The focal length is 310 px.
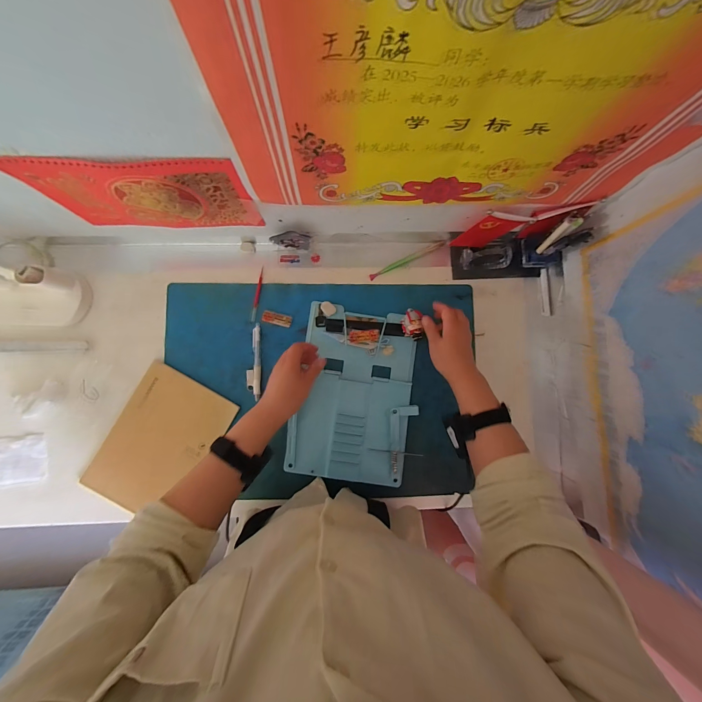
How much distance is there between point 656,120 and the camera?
31.2 centimetres

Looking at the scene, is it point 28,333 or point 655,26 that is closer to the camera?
point 655,26

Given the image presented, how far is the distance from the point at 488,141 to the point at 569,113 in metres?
0.072

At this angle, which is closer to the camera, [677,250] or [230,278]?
[677,250]

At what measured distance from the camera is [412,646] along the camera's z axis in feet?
0.668

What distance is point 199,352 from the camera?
55.9cm

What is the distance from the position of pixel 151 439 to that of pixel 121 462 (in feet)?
0.211

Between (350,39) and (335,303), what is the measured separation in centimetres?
37.1

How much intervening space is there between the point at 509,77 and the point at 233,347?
1.691 feet

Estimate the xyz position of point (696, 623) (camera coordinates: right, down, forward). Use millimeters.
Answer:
(348, 275, 309)

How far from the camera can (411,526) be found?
465mm

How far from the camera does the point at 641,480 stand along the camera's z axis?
1.359 ft

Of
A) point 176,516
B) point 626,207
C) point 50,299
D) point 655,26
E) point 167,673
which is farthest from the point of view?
point 50,299

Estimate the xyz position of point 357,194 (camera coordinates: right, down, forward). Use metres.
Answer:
(0.008, -0.215, 0.422)

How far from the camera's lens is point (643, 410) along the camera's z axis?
40.7 cm

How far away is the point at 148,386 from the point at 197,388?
3.27 inches

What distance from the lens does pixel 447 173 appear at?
0.390 metres

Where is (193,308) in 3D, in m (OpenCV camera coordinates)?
(-0.290, -0.077, 0.563)

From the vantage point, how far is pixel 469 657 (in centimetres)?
19.9

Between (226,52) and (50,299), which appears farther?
(50,299)

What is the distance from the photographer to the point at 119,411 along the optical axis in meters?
0.543

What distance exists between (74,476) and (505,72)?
80.7cm

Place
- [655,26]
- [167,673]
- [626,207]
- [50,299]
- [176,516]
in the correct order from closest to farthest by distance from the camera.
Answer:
[167,673] → [655,26] → [176,516] → [626,207] → [50,299]
